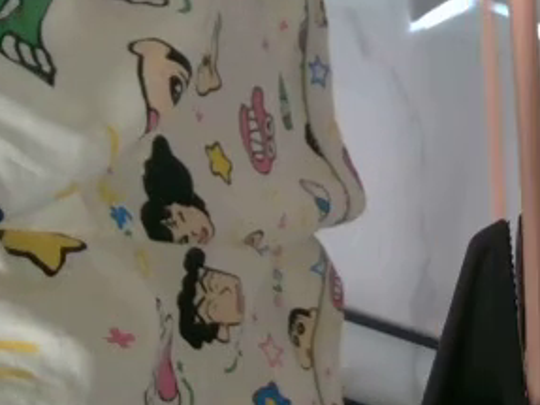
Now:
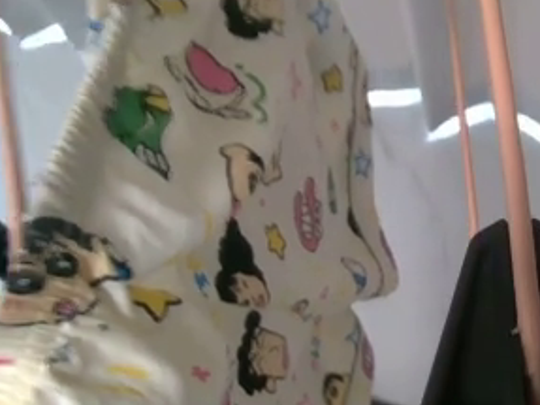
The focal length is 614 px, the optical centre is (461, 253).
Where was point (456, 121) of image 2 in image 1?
[441, 10]
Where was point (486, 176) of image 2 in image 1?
[469, 75]
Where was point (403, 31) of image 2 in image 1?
out of view
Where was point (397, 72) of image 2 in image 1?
out of view
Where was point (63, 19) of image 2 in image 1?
out of view
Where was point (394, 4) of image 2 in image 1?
out of view
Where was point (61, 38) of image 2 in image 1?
out of view
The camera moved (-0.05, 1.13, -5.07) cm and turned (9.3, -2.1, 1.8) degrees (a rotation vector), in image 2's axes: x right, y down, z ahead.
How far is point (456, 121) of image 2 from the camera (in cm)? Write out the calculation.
In image 1: (441, 10)
Lens distortion: small
With the camera's turn undone = (441, 10) rotated by (-9.3, 2.1, -1.8) degrees = (458, 120)
Disparity in x = 458 - 456 = 2 px, too small to triangulate
Depth ≈ 133.2 cm
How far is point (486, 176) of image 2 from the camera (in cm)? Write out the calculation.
In image 1: (469, 75)
Lens distortion: small
With the camera's turn undone = (469, 75) rotated by (-9.3, 2.1, -1.8) degrees = (487, 178)
Disparity in y = 178 - 176 = 2 px, too small to triangulate
Depth ≈ 127.6 cm
